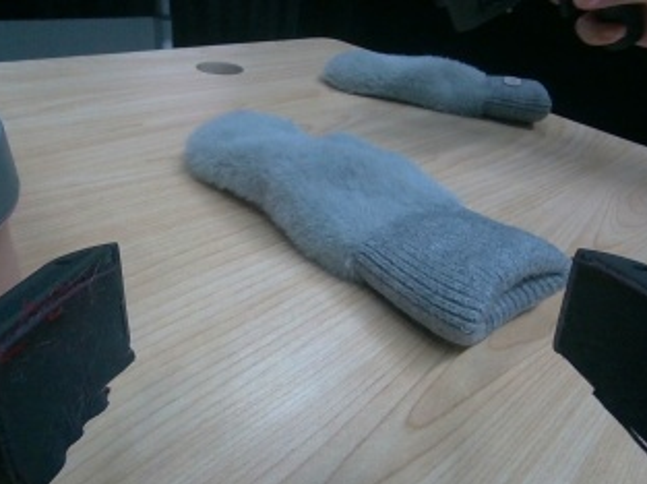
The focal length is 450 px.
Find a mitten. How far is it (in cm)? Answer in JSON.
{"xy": [371, 220], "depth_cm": 22.0}
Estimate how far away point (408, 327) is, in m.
0.194
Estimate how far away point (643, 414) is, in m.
0.073
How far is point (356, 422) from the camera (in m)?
0.154
